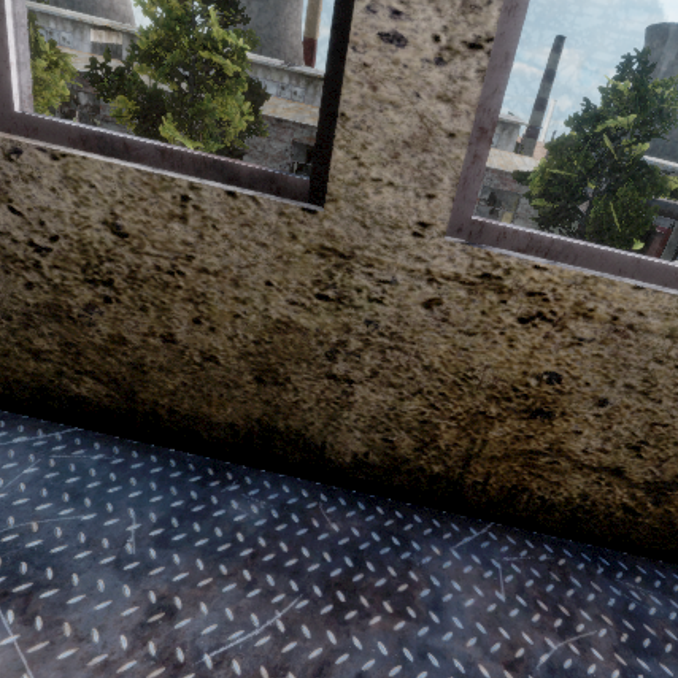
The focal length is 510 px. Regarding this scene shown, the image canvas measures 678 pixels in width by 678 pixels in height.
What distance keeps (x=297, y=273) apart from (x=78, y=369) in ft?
2.74

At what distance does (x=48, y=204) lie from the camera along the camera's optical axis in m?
1.60

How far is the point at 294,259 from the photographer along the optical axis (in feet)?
4.96

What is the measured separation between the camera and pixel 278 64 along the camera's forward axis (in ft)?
140

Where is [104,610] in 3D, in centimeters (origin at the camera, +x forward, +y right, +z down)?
(126, -55, 65)

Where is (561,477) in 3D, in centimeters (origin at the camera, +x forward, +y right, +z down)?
(160, 74, 46)

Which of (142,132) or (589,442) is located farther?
(142,132)

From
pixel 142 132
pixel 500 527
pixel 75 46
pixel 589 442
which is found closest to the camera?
pixel 589 442

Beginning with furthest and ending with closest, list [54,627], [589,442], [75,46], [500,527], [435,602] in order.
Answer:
1. [75,46]
2. [500,527]
3. [589,442]
4. [435,602]
5. [54,627]

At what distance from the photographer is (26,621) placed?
3.98 ft

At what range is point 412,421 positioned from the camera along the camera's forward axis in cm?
163

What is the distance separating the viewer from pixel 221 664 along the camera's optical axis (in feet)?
3.81

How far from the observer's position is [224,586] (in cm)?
135

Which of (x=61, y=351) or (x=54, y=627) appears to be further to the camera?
(x=61, y=351)

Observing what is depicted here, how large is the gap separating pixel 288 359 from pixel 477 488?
0.77 m

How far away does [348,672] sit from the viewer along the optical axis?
3.84 ft

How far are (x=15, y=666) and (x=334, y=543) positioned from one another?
0.78 metres

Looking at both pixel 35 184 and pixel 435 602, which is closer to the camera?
pixel 435 602

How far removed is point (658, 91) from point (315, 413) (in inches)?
740

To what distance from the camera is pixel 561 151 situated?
52.6 feet

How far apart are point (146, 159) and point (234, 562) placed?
3.85 ft

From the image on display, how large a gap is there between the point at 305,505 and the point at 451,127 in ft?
3.99

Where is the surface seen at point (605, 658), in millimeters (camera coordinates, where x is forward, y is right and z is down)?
(1269, 727, 870)
